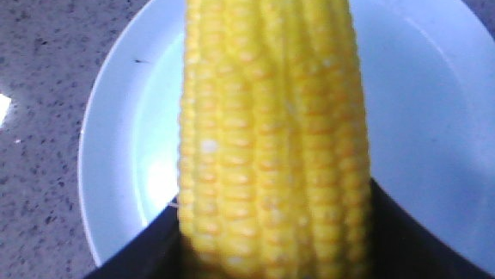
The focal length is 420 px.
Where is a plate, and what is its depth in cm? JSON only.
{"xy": [439, 105], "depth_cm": 18.1}
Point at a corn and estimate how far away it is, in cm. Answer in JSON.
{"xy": [275, 96], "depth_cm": 8.4}
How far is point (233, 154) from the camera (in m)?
0.083
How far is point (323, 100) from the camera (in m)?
0.087
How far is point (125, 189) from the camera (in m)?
0.195
